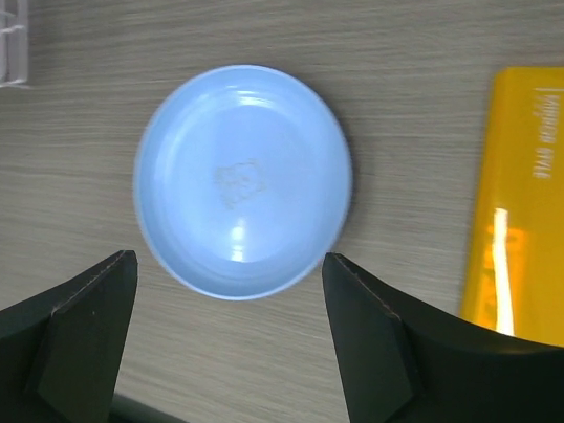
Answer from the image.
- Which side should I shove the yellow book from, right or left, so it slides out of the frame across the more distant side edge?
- Right.
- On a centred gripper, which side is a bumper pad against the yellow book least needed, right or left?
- Left.
